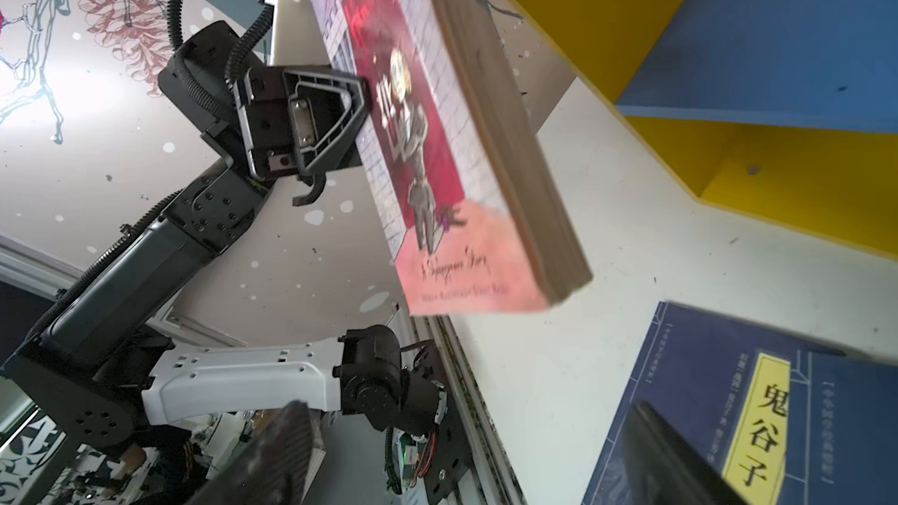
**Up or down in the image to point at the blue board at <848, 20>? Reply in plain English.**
Head up to aim at the blue board at <848, 20>.

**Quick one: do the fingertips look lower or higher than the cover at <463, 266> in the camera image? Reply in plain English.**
The fingertips are lower in the camera image.

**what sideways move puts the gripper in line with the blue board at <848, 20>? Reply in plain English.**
About 19.3 centimetres right, I think.

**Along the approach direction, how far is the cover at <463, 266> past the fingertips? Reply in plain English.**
7.6 centimetres from the fingertips.

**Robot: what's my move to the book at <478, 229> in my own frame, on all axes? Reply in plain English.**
That's 0.6 centimetres right, 0.8 centimetres up and 6.9 centimetres forward.

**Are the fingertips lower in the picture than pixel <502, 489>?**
No.

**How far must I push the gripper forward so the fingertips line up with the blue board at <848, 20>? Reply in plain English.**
14.7 centimetres or so.

